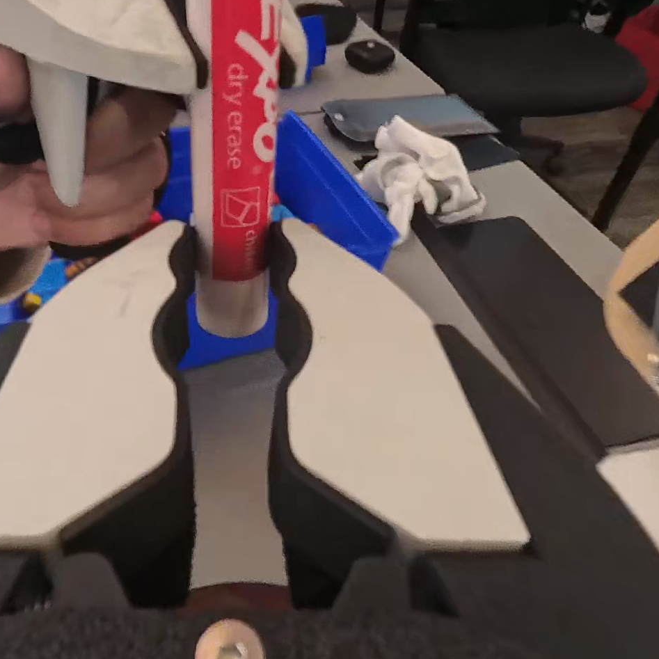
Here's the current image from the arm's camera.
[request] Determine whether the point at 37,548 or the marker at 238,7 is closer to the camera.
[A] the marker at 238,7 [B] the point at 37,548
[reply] B
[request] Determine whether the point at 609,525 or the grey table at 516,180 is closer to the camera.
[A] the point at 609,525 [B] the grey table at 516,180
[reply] A
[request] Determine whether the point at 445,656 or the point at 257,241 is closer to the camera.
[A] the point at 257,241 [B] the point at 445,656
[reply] B
